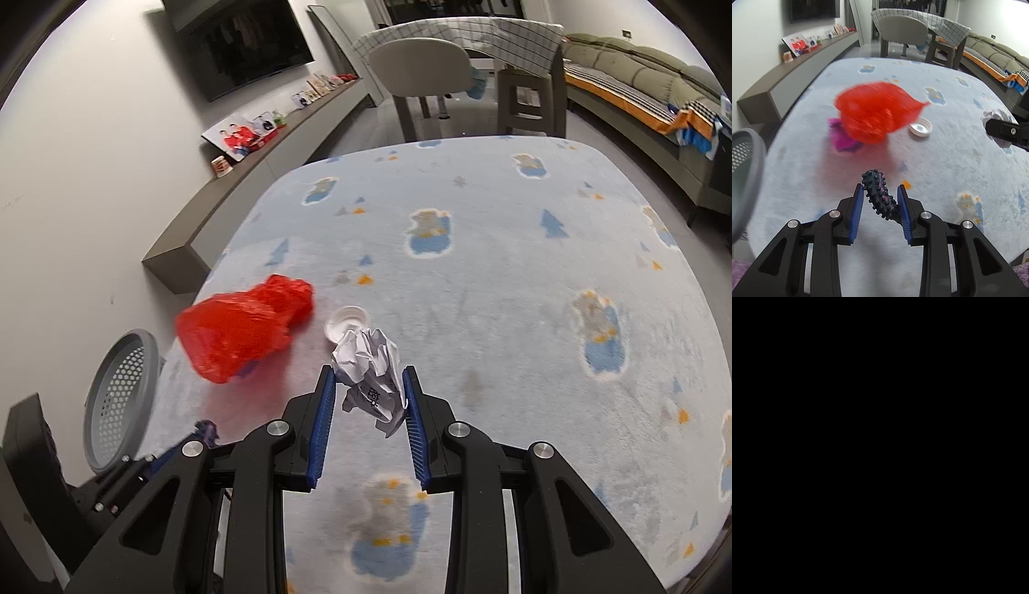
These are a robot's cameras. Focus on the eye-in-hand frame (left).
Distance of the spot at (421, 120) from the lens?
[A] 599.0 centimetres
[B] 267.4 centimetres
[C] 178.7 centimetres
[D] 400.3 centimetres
C
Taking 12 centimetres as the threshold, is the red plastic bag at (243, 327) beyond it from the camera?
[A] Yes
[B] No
A
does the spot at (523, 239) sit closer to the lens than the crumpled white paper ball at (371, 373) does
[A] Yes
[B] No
B
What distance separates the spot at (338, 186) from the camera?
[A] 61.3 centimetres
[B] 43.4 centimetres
B
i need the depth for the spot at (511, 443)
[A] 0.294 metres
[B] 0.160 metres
B
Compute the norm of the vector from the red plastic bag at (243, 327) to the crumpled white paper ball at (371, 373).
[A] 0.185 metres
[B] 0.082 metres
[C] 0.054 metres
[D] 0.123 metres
D
